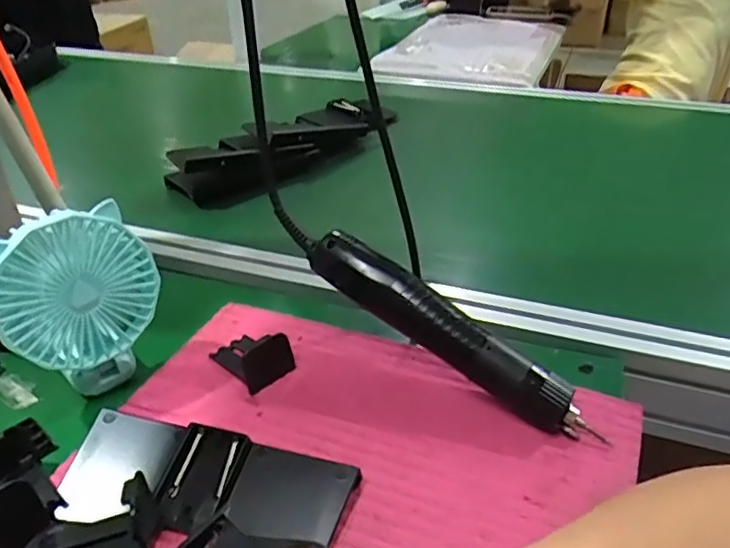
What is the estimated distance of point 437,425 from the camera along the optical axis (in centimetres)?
38.3

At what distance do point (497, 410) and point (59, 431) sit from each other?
29.3 cm

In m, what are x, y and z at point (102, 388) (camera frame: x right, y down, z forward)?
(-0.184, 0.080, 0.420)

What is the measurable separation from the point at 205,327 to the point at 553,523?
0.285 m

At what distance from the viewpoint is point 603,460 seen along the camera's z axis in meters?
0.362

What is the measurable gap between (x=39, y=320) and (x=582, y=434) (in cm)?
34.2

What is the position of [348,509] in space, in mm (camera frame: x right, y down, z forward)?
(-9, 131, 334)

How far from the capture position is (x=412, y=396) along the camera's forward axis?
0.403 m

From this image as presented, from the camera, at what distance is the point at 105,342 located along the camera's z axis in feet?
1.306

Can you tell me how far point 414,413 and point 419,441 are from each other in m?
0.024

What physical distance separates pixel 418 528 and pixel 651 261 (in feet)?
2.589

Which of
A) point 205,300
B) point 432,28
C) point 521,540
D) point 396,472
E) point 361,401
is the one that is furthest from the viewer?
point 432,28

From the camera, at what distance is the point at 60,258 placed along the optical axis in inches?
14.37

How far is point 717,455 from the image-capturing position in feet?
1.563

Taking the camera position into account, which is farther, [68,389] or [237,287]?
[237,287]

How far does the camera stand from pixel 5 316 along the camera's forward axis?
35.6cm

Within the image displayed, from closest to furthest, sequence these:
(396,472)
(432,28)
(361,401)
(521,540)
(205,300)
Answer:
(521,540), (396,472), (361,401), (205,300), (432,28)

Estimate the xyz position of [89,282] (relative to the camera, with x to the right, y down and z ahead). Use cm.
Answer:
(-17.4, 0.5, 37.9)

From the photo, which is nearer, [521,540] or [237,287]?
[521,540]

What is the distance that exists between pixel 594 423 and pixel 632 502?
8.5 centimetres

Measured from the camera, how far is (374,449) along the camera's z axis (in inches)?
14.45

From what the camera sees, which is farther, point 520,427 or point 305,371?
point 305,371

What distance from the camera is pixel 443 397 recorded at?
40.7 centimetres
